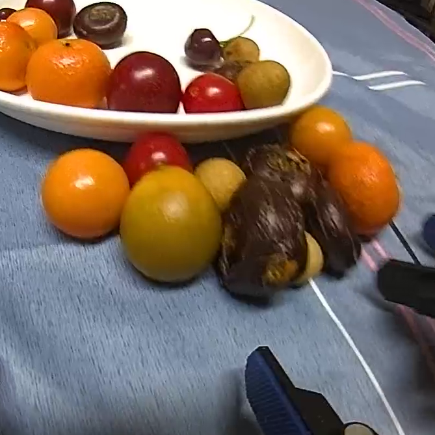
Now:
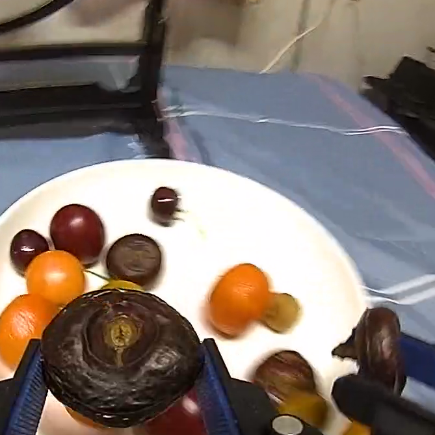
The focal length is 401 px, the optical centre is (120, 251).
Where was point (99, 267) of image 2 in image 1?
[69, 34]
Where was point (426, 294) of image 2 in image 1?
[394, 84]
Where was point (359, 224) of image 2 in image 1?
[322, 36]
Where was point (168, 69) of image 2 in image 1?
out of view
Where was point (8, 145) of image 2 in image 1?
out of view
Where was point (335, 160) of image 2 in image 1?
[300, 1]
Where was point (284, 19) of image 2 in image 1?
out of view
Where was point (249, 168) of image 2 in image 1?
out of view
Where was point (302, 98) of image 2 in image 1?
out of view
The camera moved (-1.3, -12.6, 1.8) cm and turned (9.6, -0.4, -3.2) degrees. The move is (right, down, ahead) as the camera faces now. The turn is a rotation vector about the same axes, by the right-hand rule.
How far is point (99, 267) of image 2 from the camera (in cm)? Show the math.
In image 1: (69, 34)
Lens distortion: too large to triangulate
Depth by eye ≈ 27.6 cm
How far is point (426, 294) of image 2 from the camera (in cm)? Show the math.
In image 1: (394, 84)
Lens distortion: too large to triangulate
Depth by eye ≈ 27.8 cm
